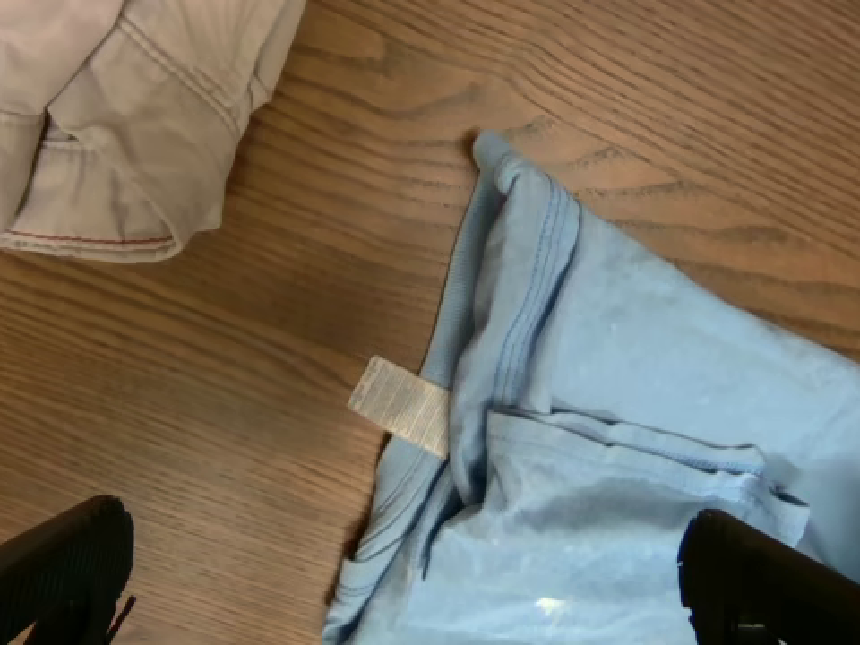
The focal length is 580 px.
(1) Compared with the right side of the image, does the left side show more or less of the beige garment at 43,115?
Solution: more
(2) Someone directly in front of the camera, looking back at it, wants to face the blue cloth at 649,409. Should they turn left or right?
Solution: left
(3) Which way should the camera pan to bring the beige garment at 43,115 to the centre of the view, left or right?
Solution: left
